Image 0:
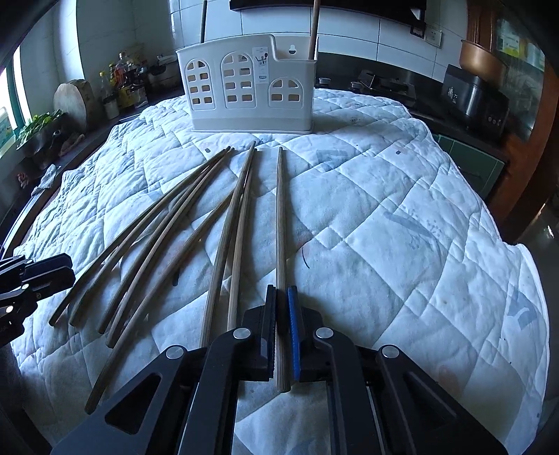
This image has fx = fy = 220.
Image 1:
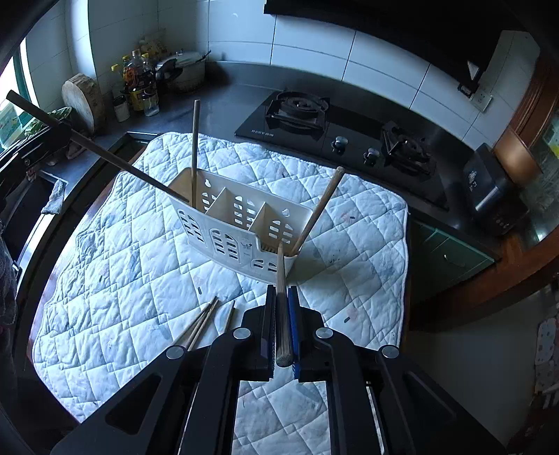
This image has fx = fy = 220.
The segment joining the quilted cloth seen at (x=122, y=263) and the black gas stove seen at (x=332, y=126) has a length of 0.769 metres.
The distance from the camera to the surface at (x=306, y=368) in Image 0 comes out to 0.067 metres.
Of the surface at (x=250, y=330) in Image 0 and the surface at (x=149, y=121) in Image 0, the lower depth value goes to the surface at (x=250, y=330) in Image 0.
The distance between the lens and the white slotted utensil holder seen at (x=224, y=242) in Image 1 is 0.288 metres.
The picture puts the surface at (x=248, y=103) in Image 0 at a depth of 0.250 metres.
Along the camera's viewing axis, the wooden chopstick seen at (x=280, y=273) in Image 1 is 0.149 metres out.
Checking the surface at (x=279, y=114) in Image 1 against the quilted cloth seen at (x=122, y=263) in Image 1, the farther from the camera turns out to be the surface at (x=279, y=114) in Image 1.
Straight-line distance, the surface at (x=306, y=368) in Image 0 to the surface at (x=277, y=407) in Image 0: 0.050 metres.
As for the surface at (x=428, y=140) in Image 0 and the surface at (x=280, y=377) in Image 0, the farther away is the surface at (x=428, y=140) in Image 0.
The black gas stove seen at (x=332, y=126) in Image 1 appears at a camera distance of 0.697 metres.
